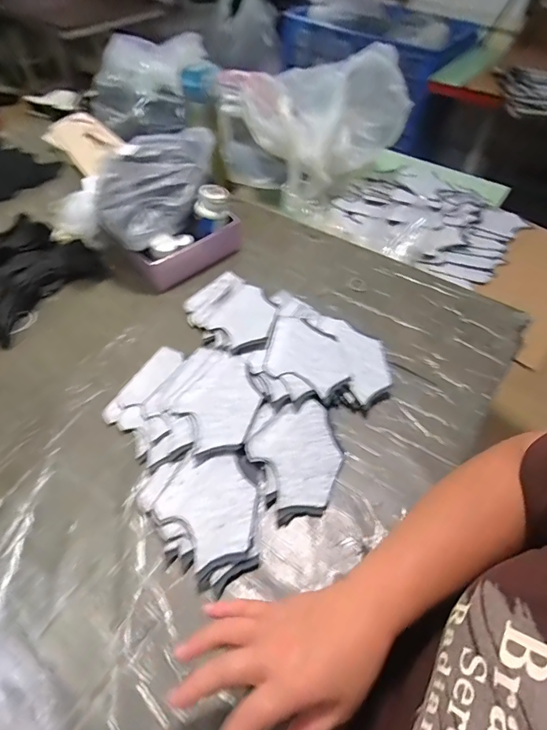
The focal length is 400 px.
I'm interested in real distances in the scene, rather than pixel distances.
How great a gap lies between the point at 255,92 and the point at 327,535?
2.614ft

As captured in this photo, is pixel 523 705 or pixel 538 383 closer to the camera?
pixel 523 705

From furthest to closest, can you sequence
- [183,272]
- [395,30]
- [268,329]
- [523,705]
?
[395,30] → [183,272] → [268,329] → [523,705]

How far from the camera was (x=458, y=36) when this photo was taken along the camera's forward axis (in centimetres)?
151.1

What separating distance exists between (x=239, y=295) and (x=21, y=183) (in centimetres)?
58.6

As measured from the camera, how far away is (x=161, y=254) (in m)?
0.614

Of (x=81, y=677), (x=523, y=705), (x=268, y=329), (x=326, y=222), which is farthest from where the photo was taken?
(x=326, y=222)

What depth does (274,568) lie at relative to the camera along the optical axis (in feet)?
1.342

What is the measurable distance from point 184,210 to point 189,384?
0.282m

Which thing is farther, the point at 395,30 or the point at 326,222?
the point at 395,30

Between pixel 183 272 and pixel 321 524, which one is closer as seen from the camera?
pixel 321 524

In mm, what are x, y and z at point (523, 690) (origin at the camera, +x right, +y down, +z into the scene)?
(135, 175, 217)

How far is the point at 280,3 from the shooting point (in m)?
1.679

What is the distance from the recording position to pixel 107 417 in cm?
51.3

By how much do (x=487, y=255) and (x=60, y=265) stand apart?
2.491ft

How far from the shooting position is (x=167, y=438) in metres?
0.486

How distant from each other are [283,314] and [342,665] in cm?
41.3

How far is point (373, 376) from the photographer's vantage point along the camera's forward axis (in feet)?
1.750

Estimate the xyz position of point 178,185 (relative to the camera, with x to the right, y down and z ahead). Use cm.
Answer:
(-14.1, -26.8, 60.2)

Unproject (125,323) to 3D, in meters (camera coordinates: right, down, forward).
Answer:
(-0.224, -0.063, 0.613)

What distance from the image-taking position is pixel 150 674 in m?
0.357

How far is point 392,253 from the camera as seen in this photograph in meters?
0.720

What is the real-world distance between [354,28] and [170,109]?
3.171 ft
